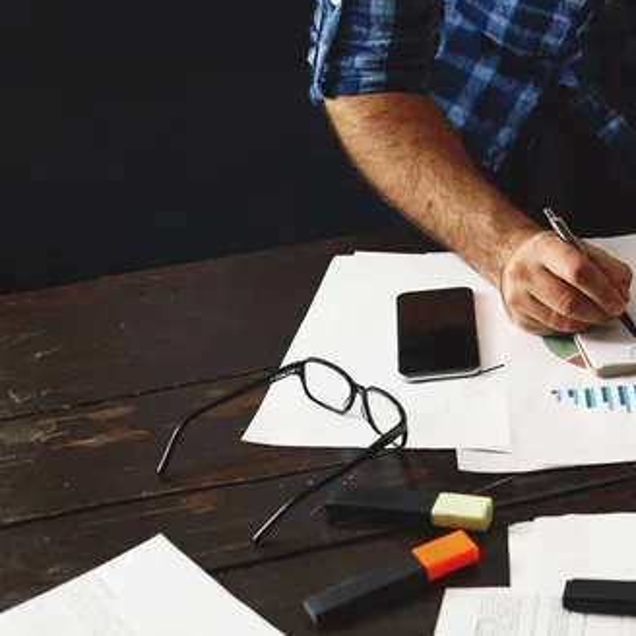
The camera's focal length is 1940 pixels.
Please tell me how long the eyeglasses is. Use m. No need to be exact.
Answer:
0.2 metres
The eyeglasses at (330, 400) and the ballpoint pen at (576, 245): distance?
A) 0.4 metres
B) 0.2 metres
Answer:
B) 0.2 metres
What distance separates the ballpoint pen at (576, 245) from the camera?
A) 1.5 metres
B) 3.2 metres
Answer:
A) 1.5 metres
Checking: how far is the eyeglasses from my camera right now?
A) 3.0 metres
B) 0.4 metres
C) 0.7 metres
D) 1.5 metres
Answer:
D) 1.5 metres
